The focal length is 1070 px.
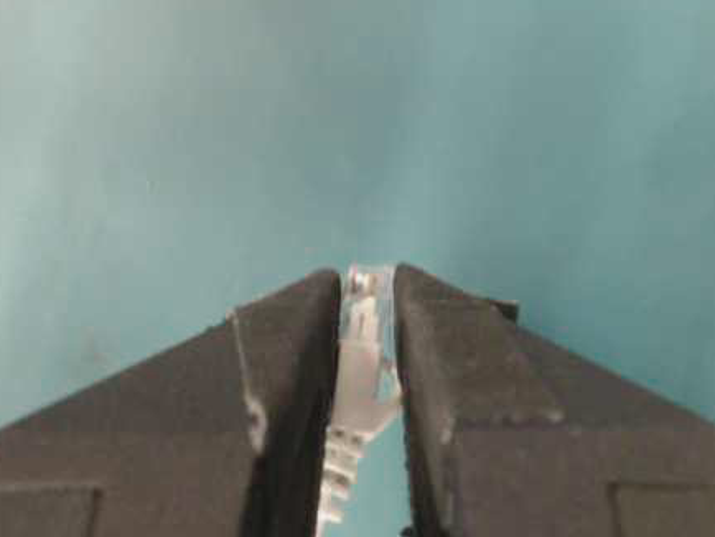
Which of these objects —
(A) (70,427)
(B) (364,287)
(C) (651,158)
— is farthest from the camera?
(C) (651,158)

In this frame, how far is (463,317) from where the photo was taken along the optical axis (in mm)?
118

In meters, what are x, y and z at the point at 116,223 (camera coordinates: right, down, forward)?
(-0.045, -0.008, 0.201)

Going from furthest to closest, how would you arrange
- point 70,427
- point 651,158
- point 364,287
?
point 651,158 > point 364,287 > point 70,427

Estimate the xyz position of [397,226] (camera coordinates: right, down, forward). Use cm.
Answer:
(0.7, -0.8, 19.5)

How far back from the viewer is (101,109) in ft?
0.671

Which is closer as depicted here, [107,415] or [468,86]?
[107,415]

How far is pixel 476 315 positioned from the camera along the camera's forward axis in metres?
0.117

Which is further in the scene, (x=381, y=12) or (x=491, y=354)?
(x=381, y=12)

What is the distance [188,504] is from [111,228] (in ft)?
0.436

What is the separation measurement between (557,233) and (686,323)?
2.7cm

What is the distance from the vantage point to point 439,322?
4.56 inches

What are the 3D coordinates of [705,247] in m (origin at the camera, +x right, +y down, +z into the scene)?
(0.062, -0.004, 0.188)

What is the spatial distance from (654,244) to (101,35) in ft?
0.366

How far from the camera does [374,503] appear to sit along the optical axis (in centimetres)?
18.7

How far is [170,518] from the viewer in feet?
0.240

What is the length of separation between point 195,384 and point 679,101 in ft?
0.423

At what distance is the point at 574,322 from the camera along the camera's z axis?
18.8 cm

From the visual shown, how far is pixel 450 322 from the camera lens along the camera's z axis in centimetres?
11.5

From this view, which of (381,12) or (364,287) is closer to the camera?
(364,287)

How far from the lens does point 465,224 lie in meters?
0.194

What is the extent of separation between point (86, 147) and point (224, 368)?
0.115 metres

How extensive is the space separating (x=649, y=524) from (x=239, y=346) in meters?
0.048
